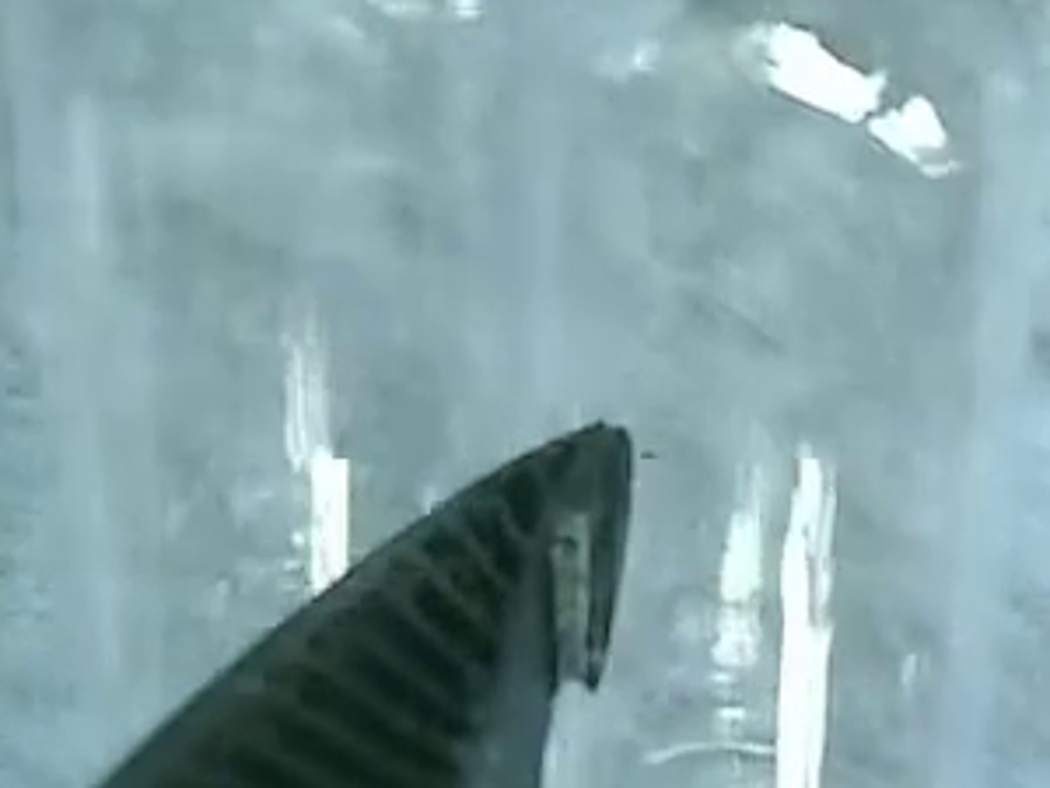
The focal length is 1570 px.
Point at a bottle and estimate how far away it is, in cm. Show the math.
Position in the image: (799, 211)
Opposite edges: (596, 356), (1008, 373)
Size in the image = √((1008 − 596)² + (373 − 356)²) = 412 px
Actual size ≈ 4.2 cm
Distance = focal length × actual size / size in the image = 1570 × 4.2 / 412 = 16.0 cm
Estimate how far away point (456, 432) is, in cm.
16.3
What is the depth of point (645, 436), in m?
0.164
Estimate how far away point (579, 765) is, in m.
0.176
